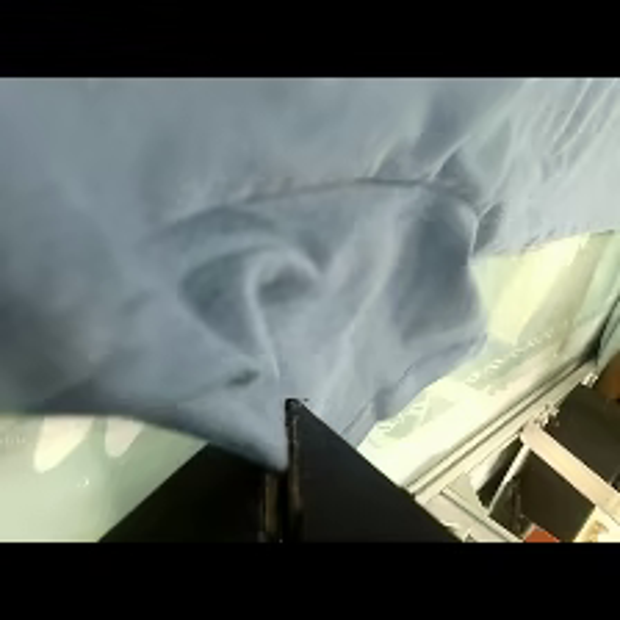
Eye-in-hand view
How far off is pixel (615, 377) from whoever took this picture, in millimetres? 685
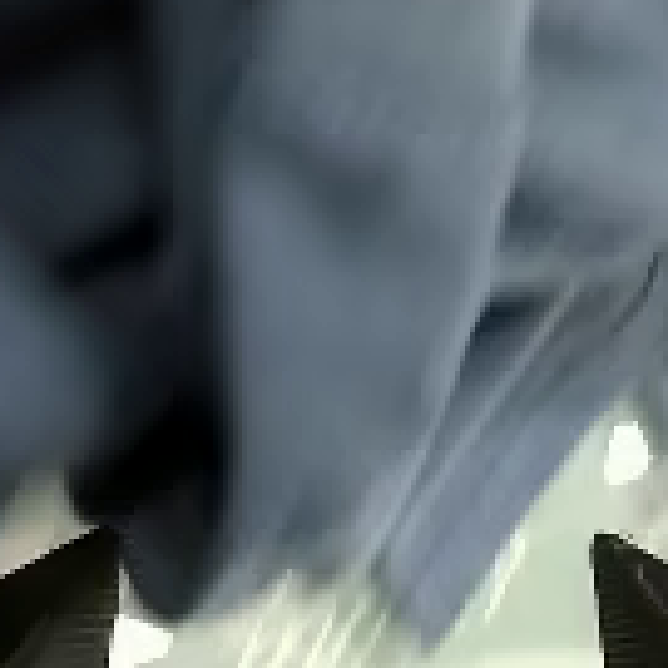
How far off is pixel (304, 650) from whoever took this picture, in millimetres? 238
